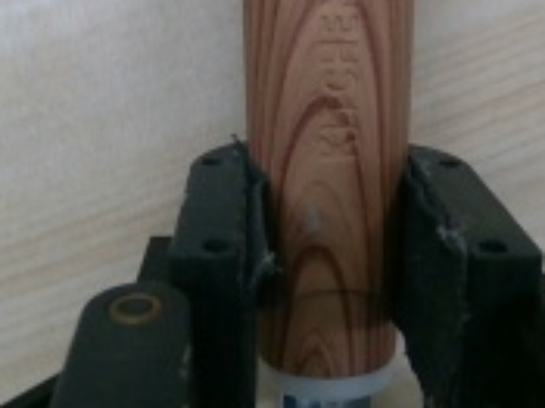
the striped wooden handle at pixel (328, 14) camera distance (m) = 0.090
the spot at (35, 244)-the spot at (350, 32) closer to camera = spot at (350, 32)
the spot at (512, 175) camera distance (m) = 0.138
the spot at (512, 175) to the striped wooden handle at pixel (328, 14) straight line (m) = 0.067
